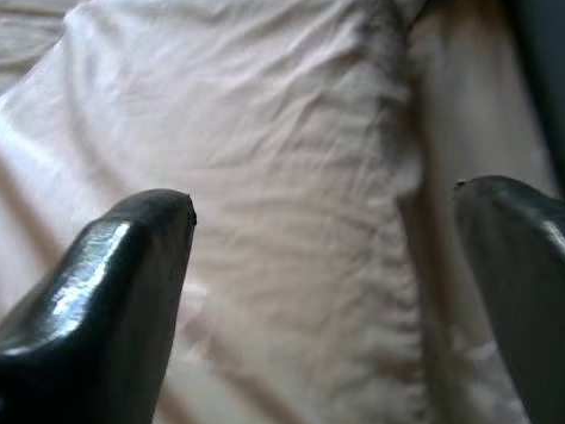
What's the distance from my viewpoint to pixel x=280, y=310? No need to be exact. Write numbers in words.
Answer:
twenty-three centimetres
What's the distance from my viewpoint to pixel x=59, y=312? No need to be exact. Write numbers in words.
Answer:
six centimetres
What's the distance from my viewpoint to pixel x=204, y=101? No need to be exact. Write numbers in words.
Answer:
thirty-eight centimetres
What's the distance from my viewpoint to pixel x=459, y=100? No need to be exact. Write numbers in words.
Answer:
fifty-four centimetres
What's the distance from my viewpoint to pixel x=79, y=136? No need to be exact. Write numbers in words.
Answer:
thirty-seven centimetres
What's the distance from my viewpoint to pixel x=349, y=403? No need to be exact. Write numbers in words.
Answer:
twenty centimetres
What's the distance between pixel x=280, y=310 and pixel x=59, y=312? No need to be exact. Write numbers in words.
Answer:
seventeen centimetres
